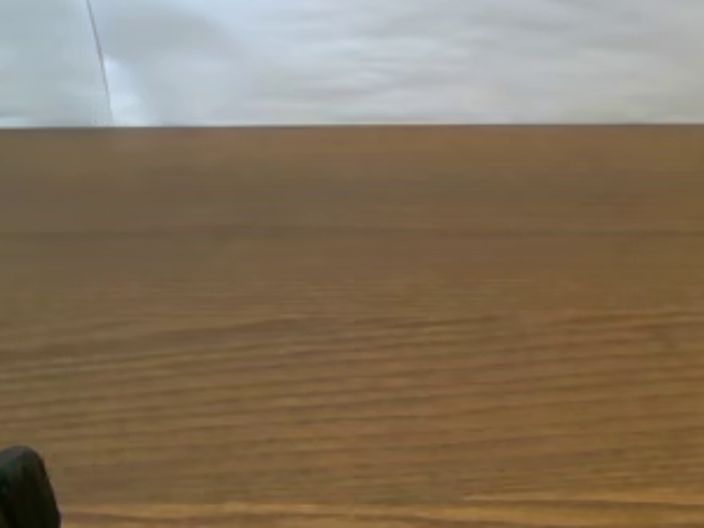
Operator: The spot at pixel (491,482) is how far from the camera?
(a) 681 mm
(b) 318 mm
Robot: (b) 318 mm
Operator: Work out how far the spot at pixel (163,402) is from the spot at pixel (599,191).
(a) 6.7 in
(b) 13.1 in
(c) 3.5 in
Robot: (b) 13.1 in
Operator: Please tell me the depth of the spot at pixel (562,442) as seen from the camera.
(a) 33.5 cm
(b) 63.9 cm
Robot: (a) 33.5 cm
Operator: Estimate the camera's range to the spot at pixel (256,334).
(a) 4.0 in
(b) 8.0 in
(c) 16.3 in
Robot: (c) 16.3 in
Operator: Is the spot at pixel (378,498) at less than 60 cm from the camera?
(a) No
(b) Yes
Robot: (b) Yes
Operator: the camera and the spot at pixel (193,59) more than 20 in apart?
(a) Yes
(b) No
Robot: (a) Yes
